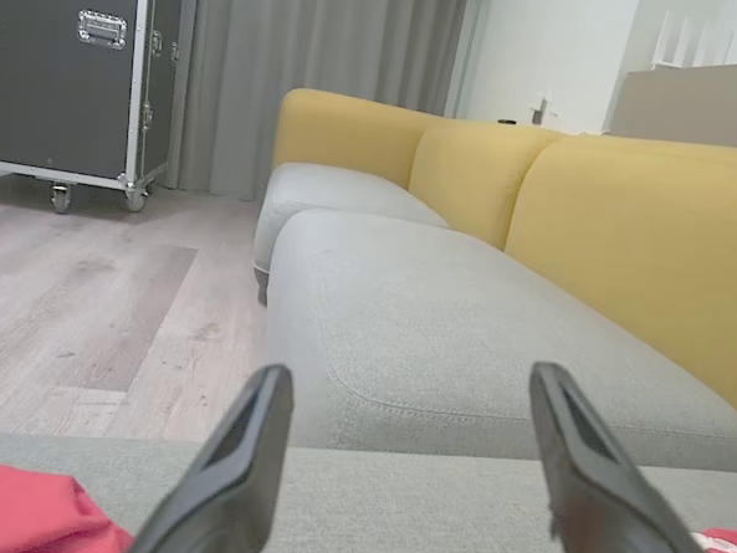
[INFO] distance from camera to the point at column 666, row 315 (metres): 0.97
[INFO] extra depth of the point at column 566, row 87 over the point at column 690, row 235 (metres): 1.16
[INFO] depth at the point at column 132, row 236 (metres): 2.25
[INFO] camera depth of the point at column 3, row 239 (metres): 1.96
[INFO] the point at column 329, row 65 depth value (metres): 3.42
[INFO] the point at column 522, row 200 depth from viewpoint (metres): 1.64
